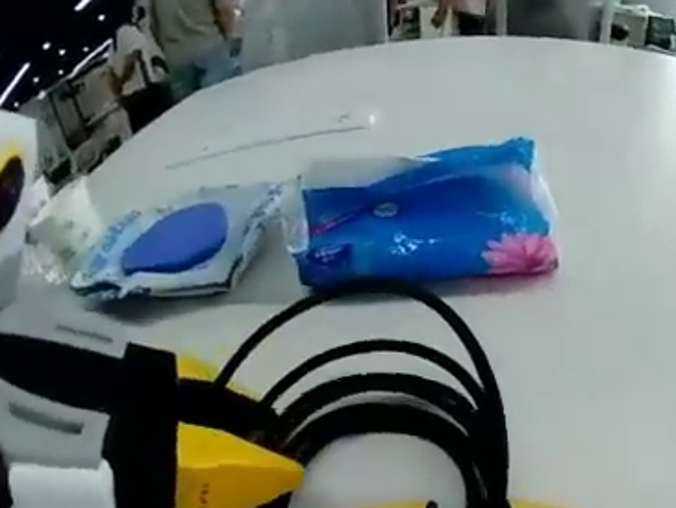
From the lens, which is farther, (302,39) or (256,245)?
(302,39)

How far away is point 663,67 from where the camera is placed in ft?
1.77

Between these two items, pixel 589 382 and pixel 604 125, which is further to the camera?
pixel 604 125

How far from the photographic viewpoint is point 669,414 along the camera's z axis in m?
0.11

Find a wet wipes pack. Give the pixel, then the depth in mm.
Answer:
[176,243], 292 mm

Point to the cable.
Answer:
(473, 416)

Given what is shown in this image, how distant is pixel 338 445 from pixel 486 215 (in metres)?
0.13

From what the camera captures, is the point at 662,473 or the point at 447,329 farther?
the point at 447,329

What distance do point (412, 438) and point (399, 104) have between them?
0.40 m

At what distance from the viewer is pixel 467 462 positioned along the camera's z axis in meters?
0.12

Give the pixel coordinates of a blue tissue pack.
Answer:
(426,210)

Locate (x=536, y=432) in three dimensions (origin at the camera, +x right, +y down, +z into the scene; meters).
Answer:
(0.074, 0.068, 0.125)

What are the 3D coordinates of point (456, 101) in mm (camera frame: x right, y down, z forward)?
(127, -186, 428)

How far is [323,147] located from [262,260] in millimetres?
173

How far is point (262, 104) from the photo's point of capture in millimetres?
635

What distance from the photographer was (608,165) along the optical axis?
0.26 metres

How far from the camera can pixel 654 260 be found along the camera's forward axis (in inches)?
6.74

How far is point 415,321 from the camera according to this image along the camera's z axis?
0.18 meters

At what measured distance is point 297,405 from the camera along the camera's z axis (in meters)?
0.16

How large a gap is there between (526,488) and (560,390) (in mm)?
46
